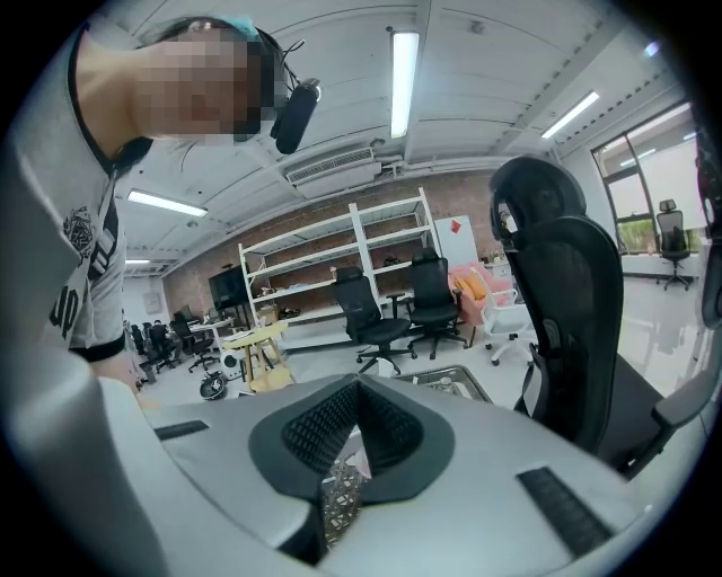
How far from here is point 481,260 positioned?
2168 mm

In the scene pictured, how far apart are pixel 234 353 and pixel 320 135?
2824 millimetres

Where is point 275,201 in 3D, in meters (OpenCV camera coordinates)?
(-1.520, -1.490, 2.631)

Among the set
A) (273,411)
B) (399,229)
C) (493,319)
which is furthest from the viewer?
(399,229)

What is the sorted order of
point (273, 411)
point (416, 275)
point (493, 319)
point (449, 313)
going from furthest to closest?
point (416, 275), point (449, 313), point (493, 319), point (273, 411)

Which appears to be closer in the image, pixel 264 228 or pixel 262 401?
pixel 262 401

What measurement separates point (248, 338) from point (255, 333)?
0.509 ft

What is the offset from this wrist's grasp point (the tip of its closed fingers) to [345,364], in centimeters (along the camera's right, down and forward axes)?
(-19.1, 84.5, 175.7)

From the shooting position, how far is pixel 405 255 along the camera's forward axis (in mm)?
2290

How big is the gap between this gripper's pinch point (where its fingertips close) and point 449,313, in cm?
161.9

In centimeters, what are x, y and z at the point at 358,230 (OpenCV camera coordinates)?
(-5.9, -68.5, 204.0)

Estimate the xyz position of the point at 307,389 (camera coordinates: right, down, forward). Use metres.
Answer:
(-0.030, 0.055, 0.082)

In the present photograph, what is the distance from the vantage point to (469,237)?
181.7cm

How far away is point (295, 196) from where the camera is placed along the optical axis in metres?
2.608

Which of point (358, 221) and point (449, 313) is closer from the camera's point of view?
point (449, 313)

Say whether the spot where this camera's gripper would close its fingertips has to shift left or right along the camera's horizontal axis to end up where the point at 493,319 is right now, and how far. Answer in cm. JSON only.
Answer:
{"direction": "right", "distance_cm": 95.0}

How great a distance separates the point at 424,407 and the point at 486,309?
5.048 feet

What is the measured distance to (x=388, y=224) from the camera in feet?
7.750

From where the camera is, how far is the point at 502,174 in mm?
258

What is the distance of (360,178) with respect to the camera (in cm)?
227.3

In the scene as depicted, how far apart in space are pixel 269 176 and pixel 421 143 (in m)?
2.149

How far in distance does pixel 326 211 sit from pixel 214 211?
202.5 cm

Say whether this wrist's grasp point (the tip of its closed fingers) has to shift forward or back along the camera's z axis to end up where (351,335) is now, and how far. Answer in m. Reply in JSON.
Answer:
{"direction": "forward", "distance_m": 1.426}

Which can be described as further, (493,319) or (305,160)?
(305,160)

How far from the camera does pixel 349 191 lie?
2443 millimetres

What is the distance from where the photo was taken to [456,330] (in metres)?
1.802

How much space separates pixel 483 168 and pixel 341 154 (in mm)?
2153
